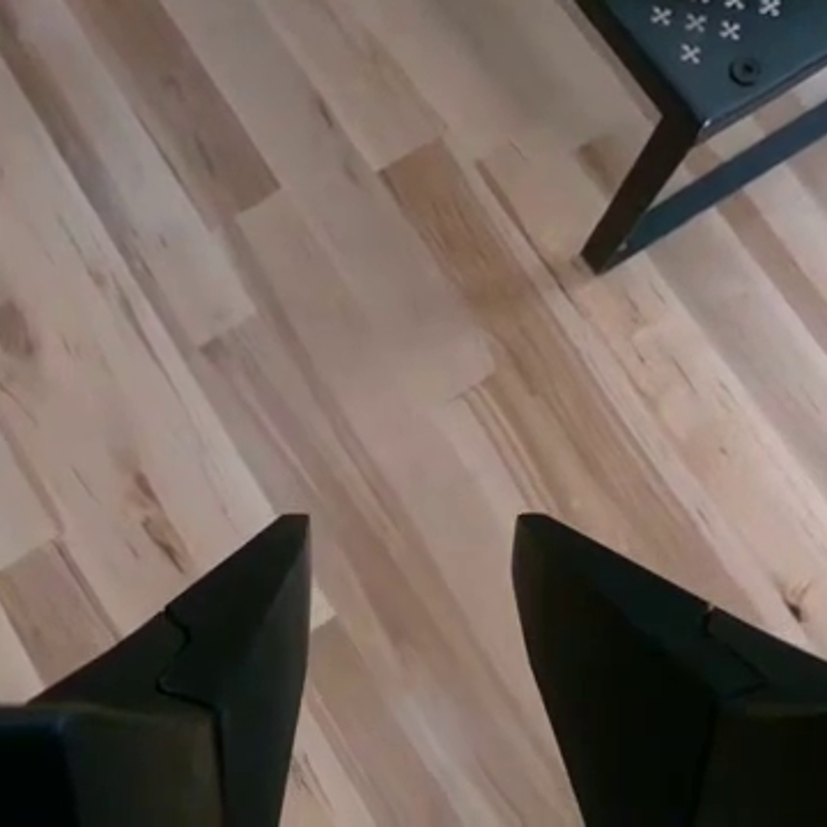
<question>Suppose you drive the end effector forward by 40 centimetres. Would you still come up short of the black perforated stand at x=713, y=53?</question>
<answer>no</answer>
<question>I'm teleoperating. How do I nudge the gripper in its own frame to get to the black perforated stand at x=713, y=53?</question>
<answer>4.1 inches right, 3.2 inches up, 6.6 inches forward</answer>
